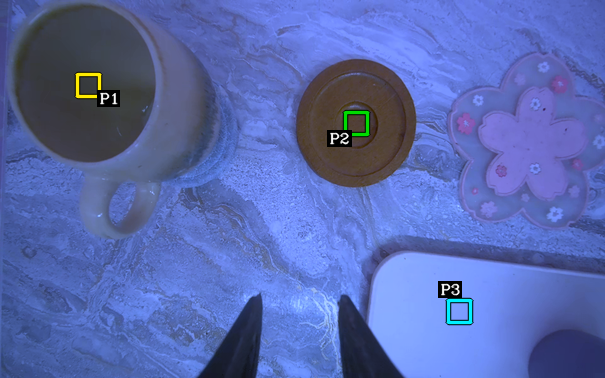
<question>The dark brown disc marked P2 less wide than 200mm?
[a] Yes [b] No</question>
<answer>[a] Yes</answer>
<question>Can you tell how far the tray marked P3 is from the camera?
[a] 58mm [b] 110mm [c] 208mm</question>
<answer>[c] 208mm</answer>
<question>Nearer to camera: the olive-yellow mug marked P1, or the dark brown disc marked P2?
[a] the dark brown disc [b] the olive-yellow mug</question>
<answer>[b] the olive-yellow mug</answer>
